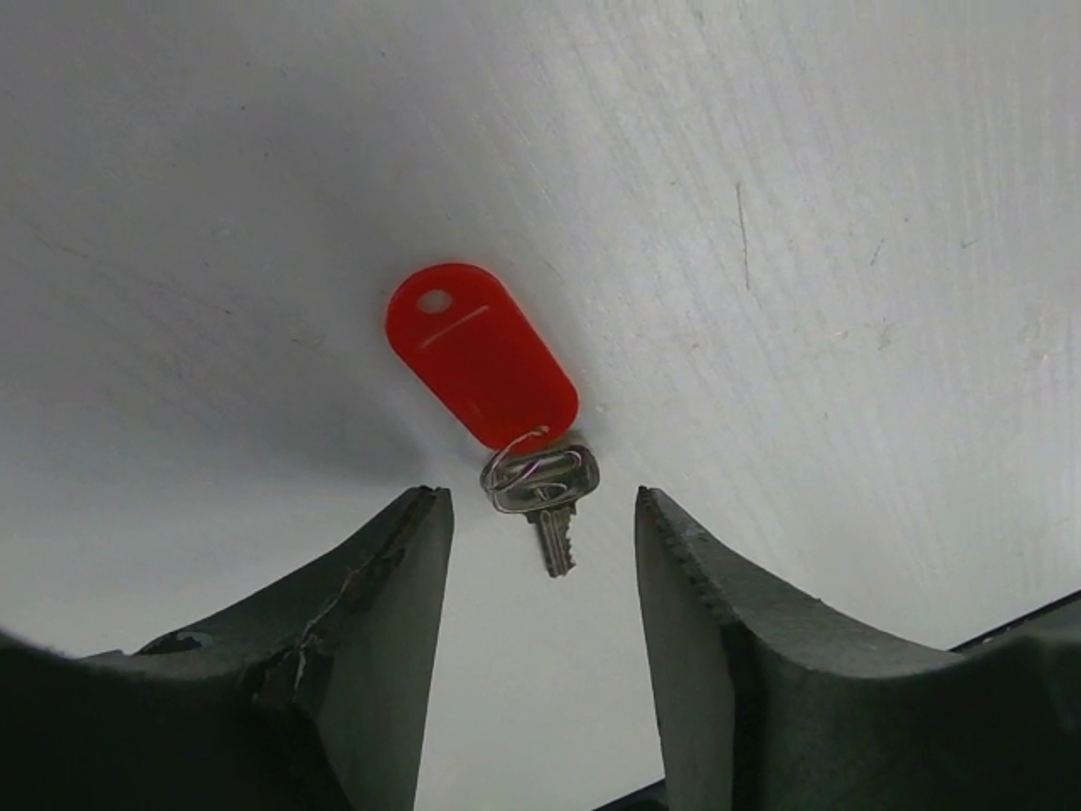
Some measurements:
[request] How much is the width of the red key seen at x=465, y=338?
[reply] 0.023 m
